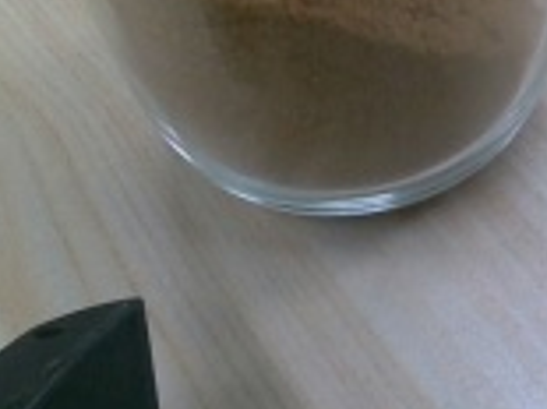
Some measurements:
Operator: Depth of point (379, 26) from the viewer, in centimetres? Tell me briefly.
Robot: In this image, the depth of point (379, 26) is roughly 12.0 cm.
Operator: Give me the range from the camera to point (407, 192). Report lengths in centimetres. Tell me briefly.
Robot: Measured from the camera, point (407, 192) is 14.9 cm away.
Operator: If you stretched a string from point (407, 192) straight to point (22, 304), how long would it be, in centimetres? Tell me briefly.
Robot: The distance from point (407, 192) to point (22, 304) is 7.5 cm.
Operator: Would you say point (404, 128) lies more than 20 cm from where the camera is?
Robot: No.
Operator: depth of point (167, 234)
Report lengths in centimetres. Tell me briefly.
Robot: The distance from the camera to point (167, 234) is 16.1 cm.
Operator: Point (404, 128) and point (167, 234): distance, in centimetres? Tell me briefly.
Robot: Straight-line distance, point (404, 128) to point (167, 234): 5.3 cm.
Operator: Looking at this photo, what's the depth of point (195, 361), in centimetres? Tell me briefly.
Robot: The distance between the lens and point (195, 361) is 14.4 cm.
